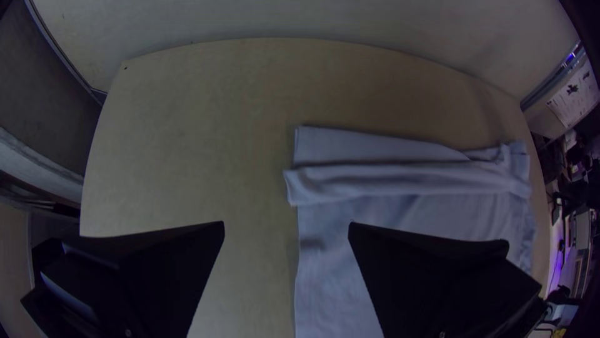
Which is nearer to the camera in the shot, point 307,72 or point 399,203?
point 399,203

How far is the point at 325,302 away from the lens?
0.21 m

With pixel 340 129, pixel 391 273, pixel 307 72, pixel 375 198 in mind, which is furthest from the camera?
pixel 307 72

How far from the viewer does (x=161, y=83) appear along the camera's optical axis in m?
0.29

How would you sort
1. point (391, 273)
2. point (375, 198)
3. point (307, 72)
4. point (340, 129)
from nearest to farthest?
point (391, 273) → point (375, 198) → point (340, 129) → point (307, 72)

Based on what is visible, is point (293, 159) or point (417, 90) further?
point (417, 90)

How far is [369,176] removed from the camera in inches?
10.41

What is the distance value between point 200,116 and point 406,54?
0.44 metres

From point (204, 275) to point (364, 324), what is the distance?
0.23 metres

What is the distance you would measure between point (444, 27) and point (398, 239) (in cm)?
49.4

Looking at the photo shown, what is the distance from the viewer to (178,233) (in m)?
0.07

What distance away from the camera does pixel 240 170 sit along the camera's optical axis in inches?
10.10

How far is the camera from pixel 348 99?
30.7 cm

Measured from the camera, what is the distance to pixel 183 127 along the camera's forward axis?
0.27 meters

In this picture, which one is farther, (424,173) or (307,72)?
(307,72)

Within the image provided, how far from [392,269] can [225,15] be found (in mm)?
405

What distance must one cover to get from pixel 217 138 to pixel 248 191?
3.24 inches

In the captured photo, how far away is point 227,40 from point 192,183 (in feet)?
0.88

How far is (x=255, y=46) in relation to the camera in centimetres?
33.2

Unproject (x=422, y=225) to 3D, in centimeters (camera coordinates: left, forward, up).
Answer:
(-19.0, 25.2, -7.5)

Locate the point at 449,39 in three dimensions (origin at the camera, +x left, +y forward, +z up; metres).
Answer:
(-0.366, 0.309, 0.297)

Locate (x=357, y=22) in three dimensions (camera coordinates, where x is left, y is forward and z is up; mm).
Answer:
(-132, 317, 277)

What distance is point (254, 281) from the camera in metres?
0.22
